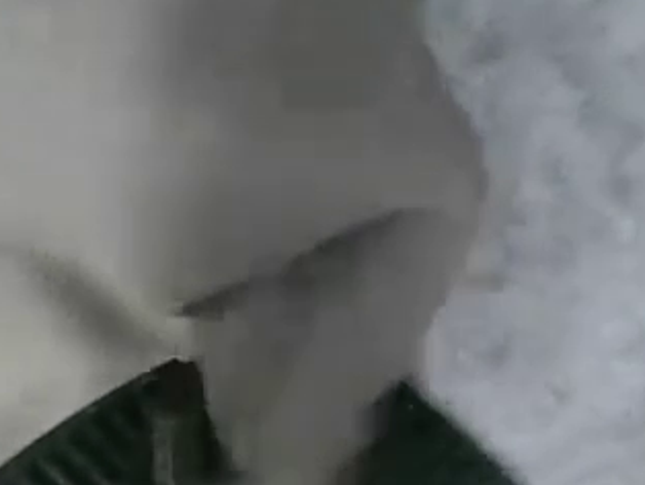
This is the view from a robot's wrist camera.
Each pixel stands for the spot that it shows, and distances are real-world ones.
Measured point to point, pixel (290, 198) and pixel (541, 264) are 4 cm apart.
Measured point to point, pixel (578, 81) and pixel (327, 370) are 5 cm apart.
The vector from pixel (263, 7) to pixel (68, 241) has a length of 5 cm.
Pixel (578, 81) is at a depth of 13 cm.
